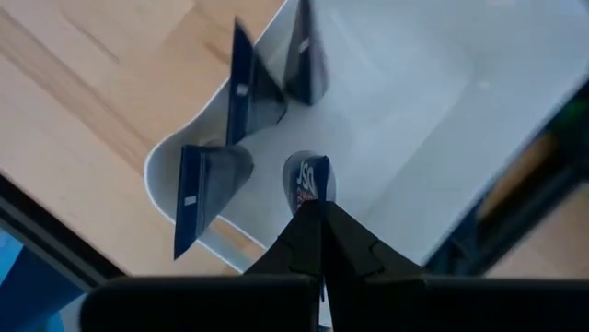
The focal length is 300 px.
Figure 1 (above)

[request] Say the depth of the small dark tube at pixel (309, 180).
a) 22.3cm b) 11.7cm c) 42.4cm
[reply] b
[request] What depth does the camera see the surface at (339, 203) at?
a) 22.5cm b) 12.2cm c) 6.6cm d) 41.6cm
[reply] a
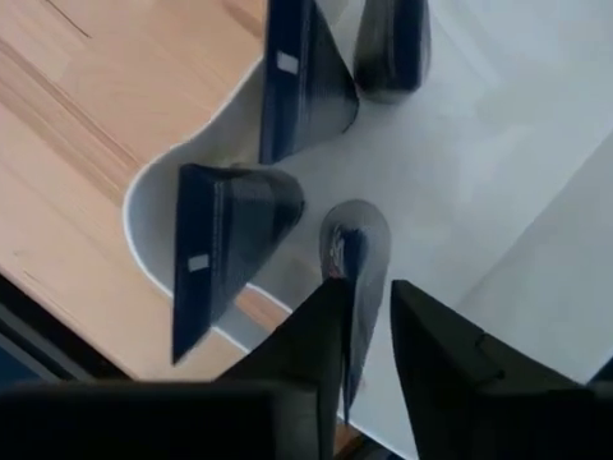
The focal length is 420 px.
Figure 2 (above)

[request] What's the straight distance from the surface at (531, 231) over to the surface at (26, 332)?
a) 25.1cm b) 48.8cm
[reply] a
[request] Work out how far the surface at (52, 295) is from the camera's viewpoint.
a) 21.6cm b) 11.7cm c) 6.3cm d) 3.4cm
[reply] a
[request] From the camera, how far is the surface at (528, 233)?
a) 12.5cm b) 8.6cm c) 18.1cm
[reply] c
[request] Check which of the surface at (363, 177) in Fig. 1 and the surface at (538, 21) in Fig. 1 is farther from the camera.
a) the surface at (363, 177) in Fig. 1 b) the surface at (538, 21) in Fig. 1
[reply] a
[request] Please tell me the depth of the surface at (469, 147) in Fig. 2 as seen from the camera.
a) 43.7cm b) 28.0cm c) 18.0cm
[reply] c
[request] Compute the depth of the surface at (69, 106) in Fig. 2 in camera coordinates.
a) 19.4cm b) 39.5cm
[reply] a
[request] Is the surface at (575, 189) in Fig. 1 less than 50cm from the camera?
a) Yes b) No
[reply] a
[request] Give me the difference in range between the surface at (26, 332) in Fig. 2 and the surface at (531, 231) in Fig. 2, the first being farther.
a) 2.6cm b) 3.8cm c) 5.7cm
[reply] b
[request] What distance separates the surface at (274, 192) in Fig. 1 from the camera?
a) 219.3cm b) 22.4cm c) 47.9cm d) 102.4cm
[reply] b
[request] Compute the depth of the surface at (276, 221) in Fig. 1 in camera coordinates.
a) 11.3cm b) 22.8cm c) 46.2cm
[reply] b
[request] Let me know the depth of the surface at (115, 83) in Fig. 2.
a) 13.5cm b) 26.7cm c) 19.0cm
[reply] c
